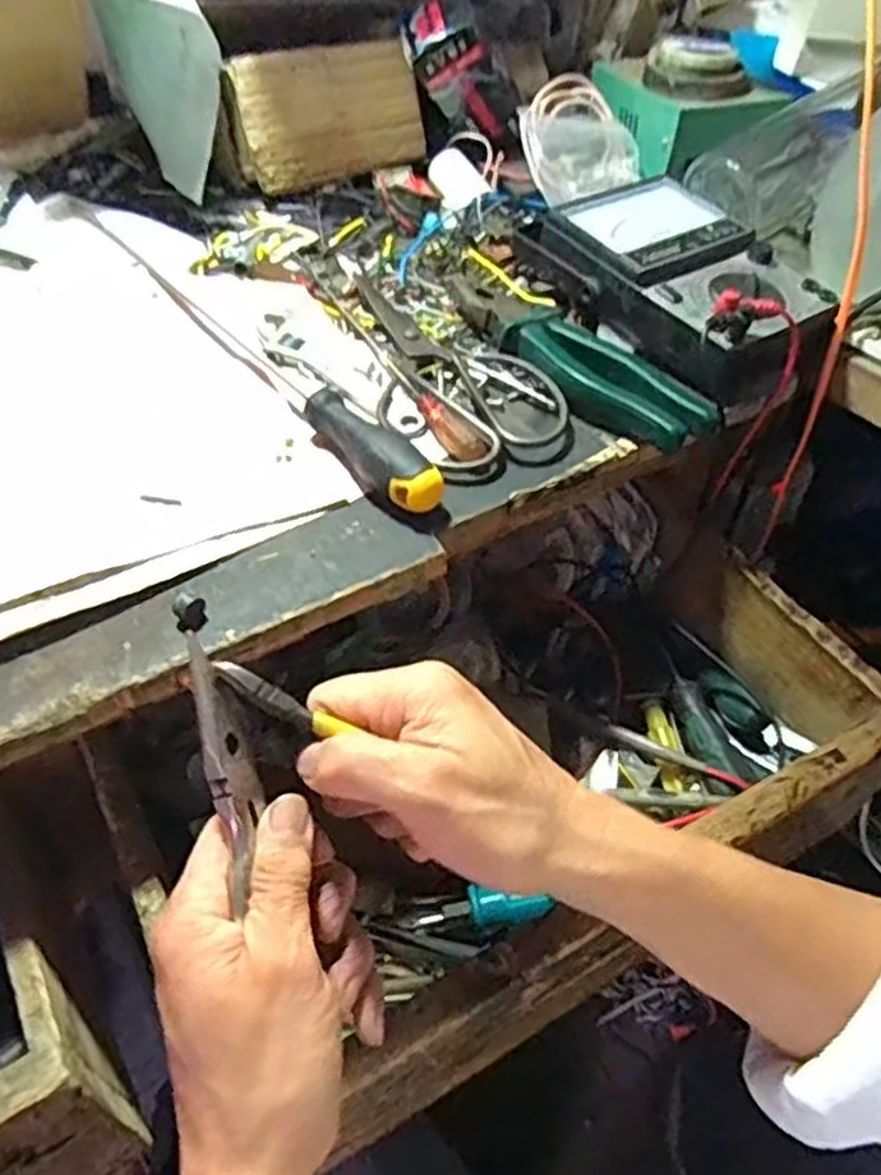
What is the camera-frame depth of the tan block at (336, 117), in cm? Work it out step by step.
Opposite edges: (229, 134), (419, 102)
Actual span parallel to the image plane ≈ 14.2 cm
Span in pixels = √((419 − 229)² + (134 − 102)²) = 193 px
Focal length ≈ 850 px
Depth = focal length × actual span / span in pixels = 850 × 14.2 / 193 = 62.5 cm
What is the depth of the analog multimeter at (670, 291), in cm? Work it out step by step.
Opposite edges: (576, 202), (810, 368)
Actual span parallel to the image plane ≈ 18.2 cm
Span in pixels = √((810 − 576)² + (368 − 202)²) = 287 px
Depth = focal length × actual span / span in pixels = 850 × 18.2 / 287 = 53.9 cm
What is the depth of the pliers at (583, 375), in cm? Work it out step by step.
Opposite edges: (447, 290), (714, 430)
Actual span parallel to the image plane ≈ 18.4 cm
Span in pixels = √((714 − 447)² + (430 − 290)²) = 301 px
Depth = focal length × actual span / span in pixels = 850 × 18.4 / 301 = 52.0 cm
